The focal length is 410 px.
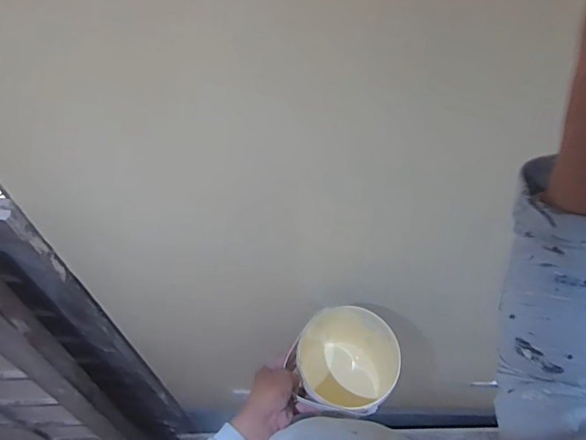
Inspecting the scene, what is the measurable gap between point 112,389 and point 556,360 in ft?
4.019

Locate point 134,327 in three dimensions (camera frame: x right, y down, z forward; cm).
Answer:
(-39.8, 26.9, 106.0)

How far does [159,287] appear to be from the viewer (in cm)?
100.4

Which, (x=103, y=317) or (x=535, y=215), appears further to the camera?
(x=103, y=317)

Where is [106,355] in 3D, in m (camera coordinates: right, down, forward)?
(-0.442, 0.321, 1.005)

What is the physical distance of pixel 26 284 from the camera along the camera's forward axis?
2.388 ft

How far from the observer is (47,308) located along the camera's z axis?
2.577ft

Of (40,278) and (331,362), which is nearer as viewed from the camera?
(40,278)

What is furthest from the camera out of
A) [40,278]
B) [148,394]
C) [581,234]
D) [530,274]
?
[148,394]

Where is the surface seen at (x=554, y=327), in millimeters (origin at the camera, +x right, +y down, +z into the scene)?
(186, 76, 282)

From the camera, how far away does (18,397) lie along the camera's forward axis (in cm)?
86.3

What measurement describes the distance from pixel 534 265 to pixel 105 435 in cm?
109.6

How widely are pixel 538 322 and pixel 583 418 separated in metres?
0.070

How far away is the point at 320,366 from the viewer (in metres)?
0.838

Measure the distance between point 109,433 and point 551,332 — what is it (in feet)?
3.504

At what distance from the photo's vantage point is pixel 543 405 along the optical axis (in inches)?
11.67

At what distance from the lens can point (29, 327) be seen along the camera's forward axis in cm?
66.5

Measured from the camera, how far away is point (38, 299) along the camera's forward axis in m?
0.762

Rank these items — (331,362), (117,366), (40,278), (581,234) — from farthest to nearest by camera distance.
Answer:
1. (117,366)
2. (331,362)
3. (40,278)
4. (581,234)

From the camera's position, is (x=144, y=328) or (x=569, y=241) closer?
(x=569, y=241)

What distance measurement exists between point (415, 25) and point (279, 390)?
1.996ft

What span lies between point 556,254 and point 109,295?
97.1 cm

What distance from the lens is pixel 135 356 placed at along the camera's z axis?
1.063m
